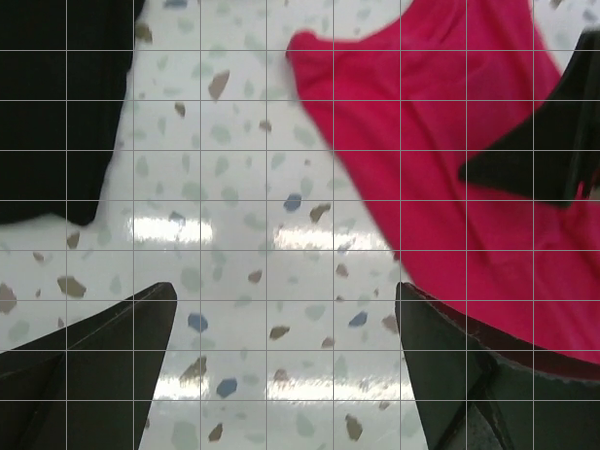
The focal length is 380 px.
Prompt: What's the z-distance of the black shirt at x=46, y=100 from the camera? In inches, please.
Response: approximately 10.4 inches

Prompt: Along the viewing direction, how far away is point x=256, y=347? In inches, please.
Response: approximately 10.9 inches

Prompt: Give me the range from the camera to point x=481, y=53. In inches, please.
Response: approximately 12.8 inches

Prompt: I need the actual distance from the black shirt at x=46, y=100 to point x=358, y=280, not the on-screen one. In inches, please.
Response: approximately 10.2 inches

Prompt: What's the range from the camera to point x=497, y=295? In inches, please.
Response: approximately 11.6 inches

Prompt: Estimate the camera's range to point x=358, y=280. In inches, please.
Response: approximately 11.6 inches

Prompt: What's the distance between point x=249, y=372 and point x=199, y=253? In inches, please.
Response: approximately 3.7 inches

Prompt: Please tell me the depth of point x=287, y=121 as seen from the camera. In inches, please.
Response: approximately 12.1 inches

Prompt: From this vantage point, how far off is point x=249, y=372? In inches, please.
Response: approximately 10.8 inches

